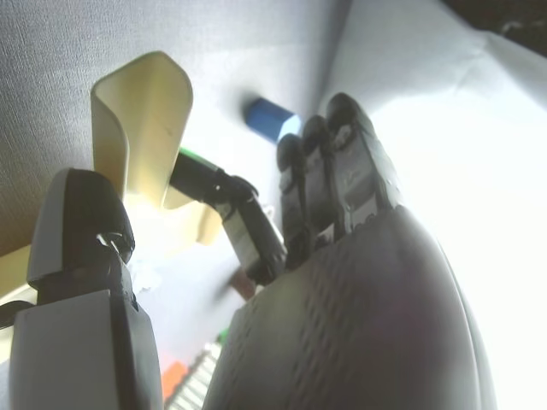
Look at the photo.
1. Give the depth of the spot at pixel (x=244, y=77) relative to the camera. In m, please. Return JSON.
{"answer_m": 0.216}
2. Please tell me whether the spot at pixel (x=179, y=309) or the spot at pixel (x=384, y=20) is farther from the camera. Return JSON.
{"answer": "spot at pixel (x=179, y=309)"}
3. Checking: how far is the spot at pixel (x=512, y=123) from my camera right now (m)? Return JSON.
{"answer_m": 0.246}
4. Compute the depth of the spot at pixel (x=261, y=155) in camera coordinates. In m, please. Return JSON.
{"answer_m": 0.301}
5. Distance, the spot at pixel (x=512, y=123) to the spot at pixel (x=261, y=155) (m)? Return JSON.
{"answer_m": 0.234}
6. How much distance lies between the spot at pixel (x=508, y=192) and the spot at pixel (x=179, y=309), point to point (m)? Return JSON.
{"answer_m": 0.382}
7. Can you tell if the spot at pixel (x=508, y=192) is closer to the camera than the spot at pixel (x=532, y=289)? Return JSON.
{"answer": true}
